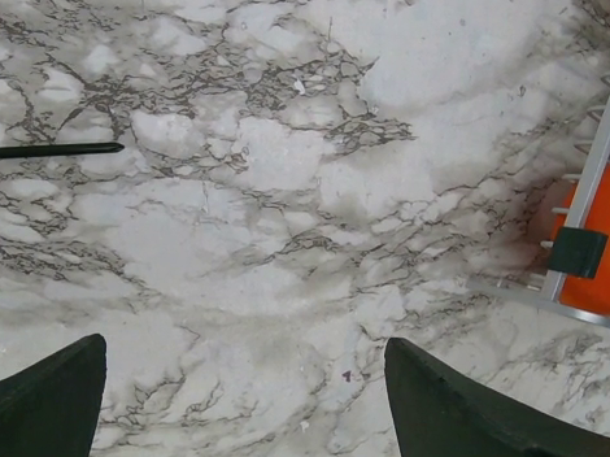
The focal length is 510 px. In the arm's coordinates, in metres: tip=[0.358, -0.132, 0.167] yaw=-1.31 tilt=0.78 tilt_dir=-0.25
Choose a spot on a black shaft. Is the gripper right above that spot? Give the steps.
Black shaft: at (62, 148)
Going straight down, the gripper lands at: (138, 267)
Offset right in the image ≈ -0.035 m
Offset up in the image ≈ 0.063 m
Image right, in the arm's axes = (cos(yaw), sin(yaw)) = (cos(-1.31), sin(-1.31)) = (0.258, -0.966)
Image up, in the arm's axes = (-sin(yaw), cos(yaw)) = (0.966, 0.258)
Move = offset right * image right + offset up * image up = -0.035 * (0.258, -0.966) + 0.063 * (0.966, 0.258) = (0.052, 0.050) m
Target = tip + move = (0.358, -0.132) + (0.052, 0.050) = (0.410, -0.082) m
Distance to move = sqrt(0.052^2 + 0.050^2) = 0.072 m
Lined up (within 0.02 m)? 0.072 >= 0.02, so no
